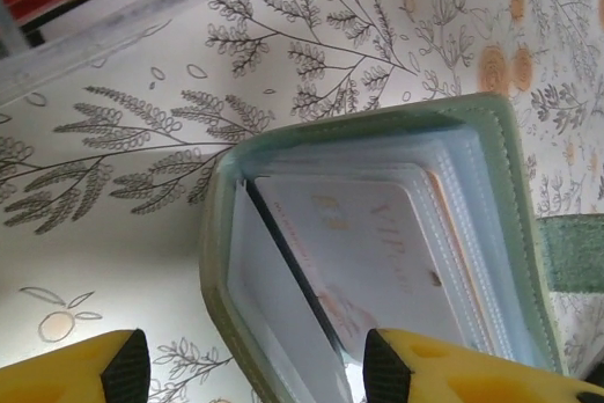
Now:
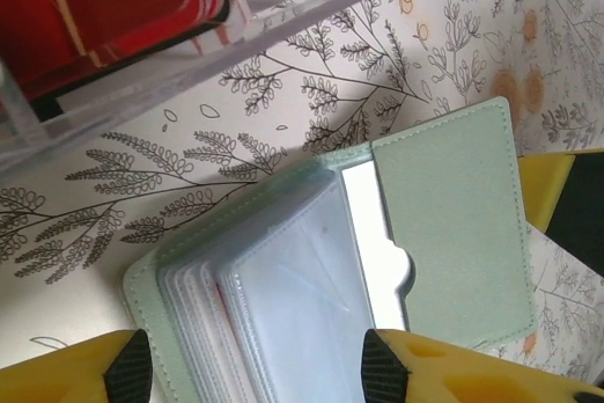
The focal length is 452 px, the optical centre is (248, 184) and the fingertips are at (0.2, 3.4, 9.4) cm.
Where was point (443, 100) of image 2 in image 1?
[431, 73]
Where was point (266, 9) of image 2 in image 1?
out of view
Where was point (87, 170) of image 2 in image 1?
[75, 124]
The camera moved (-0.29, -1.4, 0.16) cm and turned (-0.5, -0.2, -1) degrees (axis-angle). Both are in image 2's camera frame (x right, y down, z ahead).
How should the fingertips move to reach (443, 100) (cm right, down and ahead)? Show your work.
In image 1: (431, 73)
Lens distortion: small
Corrected for the turn = (431, 73) rotated by (0.5, 0.2, 1) degrees = (435, 72)
Disparity in y = 72 − 100 = -28 px
Pixels from centre = 72 − 184 = -112 px
Depth = (focal length × move down − pixels from centre × move ahead) / disparity = (452 × (-1.4) − (-112) × 0.16) / (-28) = (-632.8 − (-17.92)) / (-28) = -614.88 / (-28) = 22.0 cm
Right of the camera ≈ 9.6 cm
Down from the camera ≈ -4.2 cm
Offset = (right, down, depth) − fingertips = (9.6, -4.2, 22.0) − (0.2, 3.4, 9.4) = (9.4, -7.6, 12.6) cm
Between the fingers? no
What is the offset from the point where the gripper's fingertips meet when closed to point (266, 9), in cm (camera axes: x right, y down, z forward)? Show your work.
In image 1: out of view, so can't triangulate
Depth by eye ≈ 8.0 cm
Right of the camera = (x − centre x) × depth / focal length = (266 − 248) × 8.0 / 452 = 0.3 cm
Down from the camera = (y − centre y) × depth / focal length = (9 − 184) × 8.0 / 452 = -3.1 cm
Offset = (right, down, depth) − fingertips = (0.3, -3.1, 8.0) − (0.2, 3.4, 9.4) = (0.1, -6.5, -1.4) cm
Between the fingers? no
